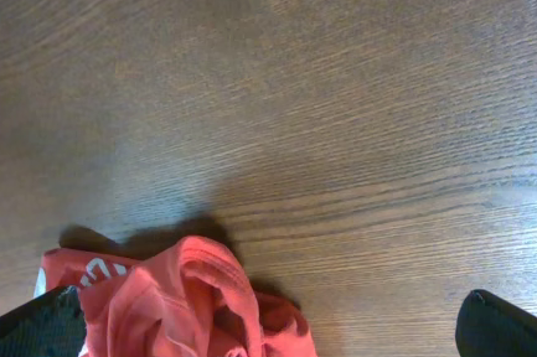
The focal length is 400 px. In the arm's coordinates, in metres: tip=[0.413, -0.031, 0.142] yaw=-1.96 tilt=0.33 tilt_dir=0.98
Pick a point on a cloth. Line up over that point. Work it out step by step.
Cloth: pixel (184, 329)
Spot straight below the gripper: (358, 133)
Offset right in the picture ≈ -0.088 m
Offset up in the picture ≈ -0.118 m
Picture right, in the arm's axes = (cos(yaw), sin(yaw)) = (cos(-1.96), sin(-1.96)) = (-0.379, -0.925)
Picture up, in the arm's axes = (-sin(yaw), cos(yaw)) = (0.925, -0.379)
Move = offset right · picture right + offset up · picture up = -0.088 · (-0.379, -0.925) + (-0.118) · (0.925, -0.379) = (-0.076, 0.126) m
New position = tip + move = (0.413, -0.031) + (-0.076, 0.126) = (0.337, 0.095) m
Distance to move = √((-0.076)² + 0.126²) = 0.147 m
Lined up before moving (within 0.02 m)? 0.147 ≥ 0.02, so no
